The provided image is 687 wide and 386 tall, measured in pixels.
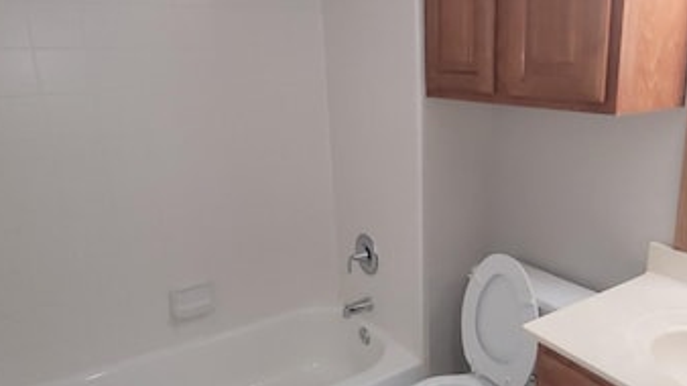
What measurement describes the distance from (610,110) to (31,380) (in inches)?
90.0

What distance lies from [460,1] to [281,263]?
152 centimetres

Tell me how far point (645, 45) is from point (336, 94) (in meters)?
1.44

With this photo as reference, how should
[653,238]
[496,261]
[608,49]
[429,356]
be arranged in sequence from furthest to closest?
[429,356] > [496,261] > [653,238] > [608,49]

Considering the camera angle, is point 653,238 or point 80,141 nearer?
point 653,238

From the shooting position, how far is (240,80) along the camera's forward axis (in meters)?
2.34

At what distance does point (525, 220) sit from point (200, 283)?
1.44 metres

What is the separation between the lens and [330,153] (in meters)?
2.54

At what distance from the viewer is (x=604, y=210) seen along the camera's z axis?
1604 mm

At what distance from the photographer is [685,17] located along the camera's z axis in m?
1.23

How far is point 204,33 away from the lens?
7.37 feet

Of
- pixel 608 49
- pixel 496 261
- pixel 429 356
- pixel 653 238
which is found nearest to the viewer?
pixel 608 49

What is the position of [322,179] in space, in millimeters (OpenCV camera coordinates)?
(-79, -62, 2562)

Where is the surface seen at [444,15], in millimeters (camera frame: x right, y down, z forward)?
(333, -568, 1636)

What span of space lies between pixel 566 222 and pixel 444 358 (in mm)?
795

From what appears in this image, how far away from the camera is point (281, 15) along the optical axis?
2.35m

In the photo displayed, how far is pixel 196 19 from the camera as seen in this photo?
2.22 meters

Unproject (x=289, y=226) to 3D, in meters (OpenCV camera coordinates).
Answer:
(-0.23, 0.16, 2.56)

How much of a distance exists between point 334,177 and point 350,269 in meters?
0.45

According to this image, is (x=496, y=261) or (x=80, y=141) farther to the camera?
(x=80, y=141)

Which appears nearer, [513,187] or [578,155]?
[578,155]

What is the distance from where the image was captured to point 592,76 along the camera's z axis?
1.19m

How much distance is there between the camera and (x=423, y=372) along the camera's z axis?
2.06 metres
